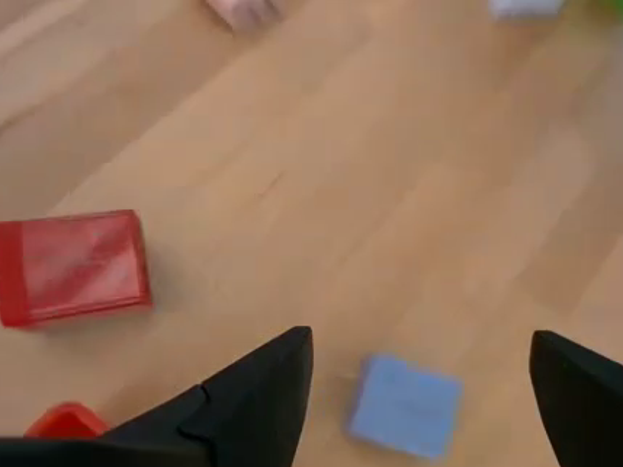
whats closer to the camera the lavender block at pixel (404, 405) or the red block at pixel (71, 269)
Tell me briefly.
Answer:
The red block is closest.
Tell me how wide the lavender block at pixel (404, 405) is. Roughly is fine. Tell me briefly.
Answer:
Just about 6 cm.
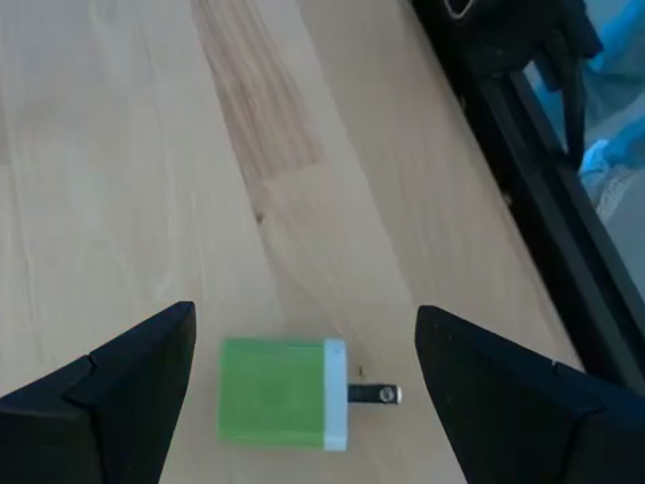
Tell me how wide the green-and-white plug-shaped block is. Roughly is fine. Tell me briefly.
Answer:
Just about 4 cm.
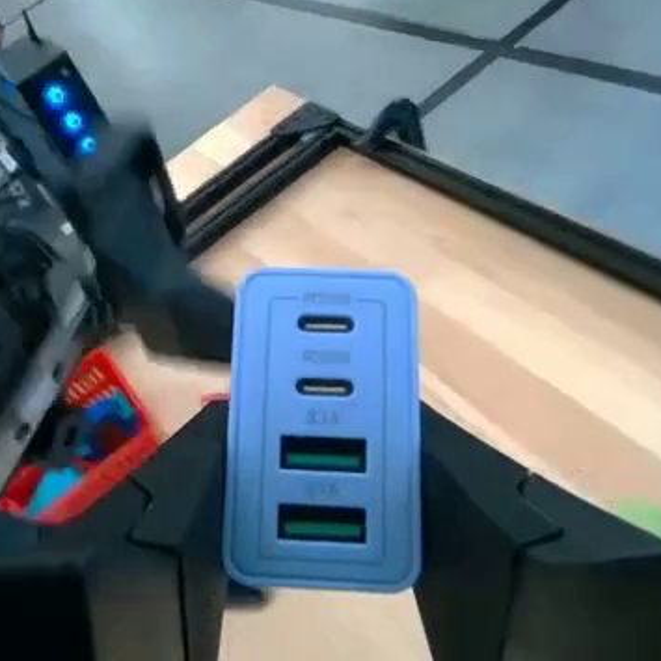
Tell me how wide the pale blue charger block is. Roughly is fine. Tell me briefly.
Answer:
Just about 3 cm.
